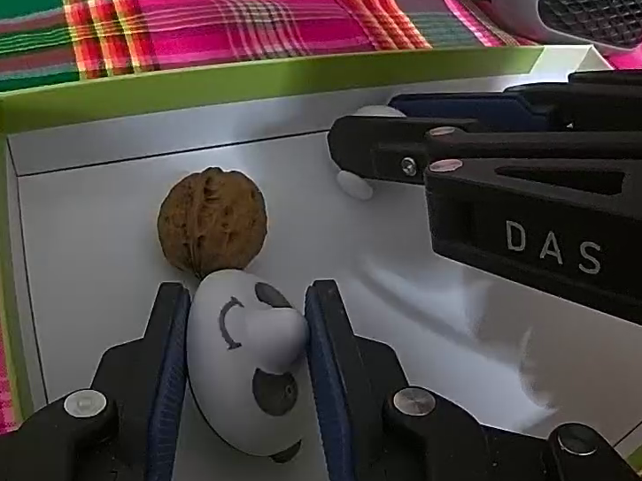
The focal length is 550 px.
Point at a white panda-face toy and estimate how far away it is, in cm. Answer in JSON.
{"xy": [243, 331], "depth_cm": 10.8}
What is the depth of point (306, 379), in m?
0.111
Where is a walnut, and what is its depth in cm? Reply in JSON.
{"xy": [213, 211], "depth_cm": 13.4}
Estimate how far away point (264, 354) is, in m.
0.106
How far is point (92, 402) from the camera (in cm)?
7.5
